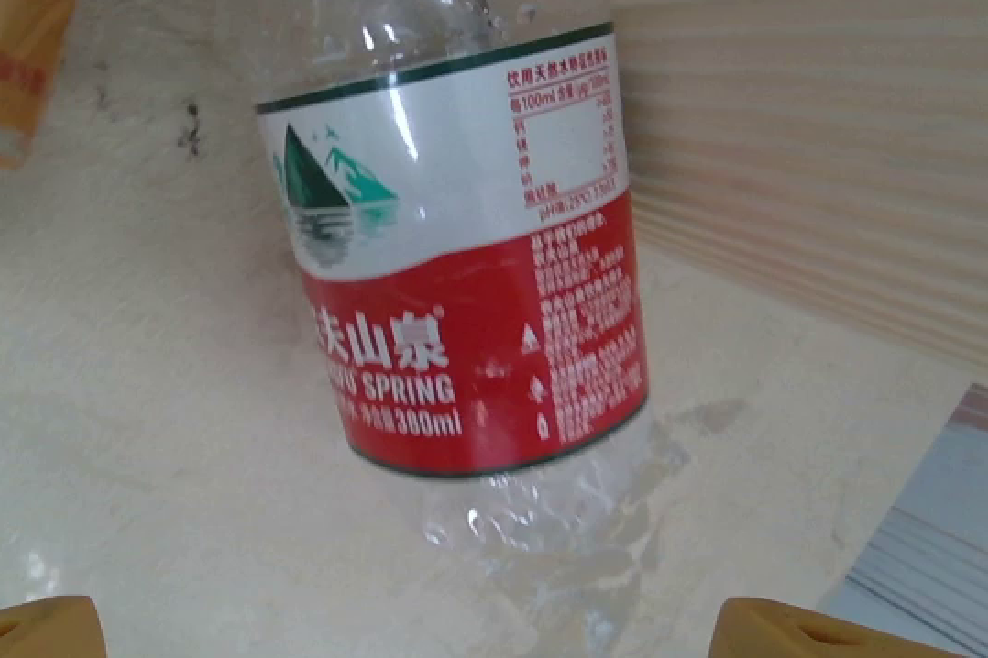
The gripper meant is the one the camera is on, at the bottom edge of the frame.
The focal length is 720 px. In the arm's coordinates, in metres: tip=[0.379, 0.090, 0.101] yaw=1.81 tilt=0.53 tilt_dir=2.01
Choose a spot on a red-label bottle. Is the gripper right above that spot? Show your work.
Red-label bottle: pixel (461, 303)
Going straight down, the gripper lands at: (218, 402)
Gap right in the image ≈ 0.021 m
Gap up in the image ≈ 0.036 m
Image right, in the arm's axes = (cos(yaw), sin(yaw)) = (cos(1.81), sin(1.81)) = (-0.237, 0.972)
Image up, in the arm's axes = (-sin(yaw), cos(yaw)) = (-0.972, -0.237)
Move = gap right · image right + gap up · image up = 0.021 · (-0.237, 0.972) + 0.036 · (-0.972, -0.237) = (-0.040, 0.012) m
Goal = tip + move = (0.379, 0.090) + (-0.040, 0.012) = (0.339, 0.102) m
Length of the move = √((-0.040)² + 0.012²) = 0.042 m
Lined up (within 0.02 m)? 0.042 ≥ 0.02, so no
